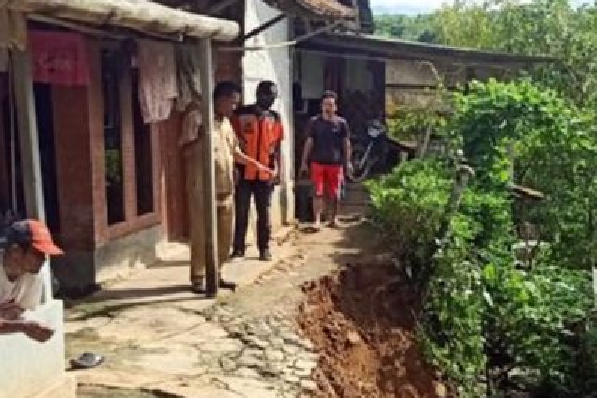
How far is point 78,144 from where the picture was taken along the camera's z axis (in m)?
8.74

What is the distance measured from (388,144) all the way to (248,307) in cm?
915

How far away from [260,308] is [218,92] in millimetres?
2037

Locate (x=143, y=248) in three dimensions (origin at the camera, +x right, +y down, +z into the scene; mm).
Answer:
(-1565, 516, 9733)

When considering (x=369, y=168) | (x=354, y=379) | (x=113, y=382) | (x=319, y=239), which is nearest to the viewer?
(x=113, y=382)

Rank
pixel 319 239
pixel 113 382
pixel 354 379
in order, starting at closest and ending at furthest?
1. pixel 113 382
2. pixel 354 379
3. pixel 319 239

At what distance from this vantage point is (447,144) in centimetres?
1023

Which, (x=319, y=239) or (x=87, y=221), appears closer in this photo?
(x=87, y=221)

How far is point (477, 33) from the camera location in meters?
21.6

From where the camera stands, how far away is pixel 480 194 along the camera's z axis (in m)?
9.29

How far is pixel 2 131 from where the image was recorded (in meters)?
9.03

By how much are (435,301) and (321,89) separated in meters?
8.35

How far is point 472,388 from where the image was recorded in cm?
863

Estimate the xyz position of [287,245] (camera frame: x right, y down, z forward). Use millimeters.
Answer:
(-106, 533, 10514)

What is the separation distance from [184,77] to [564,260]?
4.69 metres

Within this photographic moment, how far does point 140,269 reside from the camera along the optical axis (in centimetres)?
951

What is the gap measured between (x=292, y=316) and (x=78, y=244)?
2.22 m

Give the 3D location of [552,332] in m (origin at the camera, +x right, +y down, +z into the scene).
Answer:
(2.48, 1.31, 8.69)

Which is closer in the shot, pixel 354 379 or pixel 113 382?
pixel 113 382

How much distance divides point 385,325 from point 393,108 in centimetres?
1045

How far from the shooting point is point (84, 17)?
6104mm

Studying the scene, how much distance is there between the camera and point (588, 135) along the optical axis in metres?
9.82
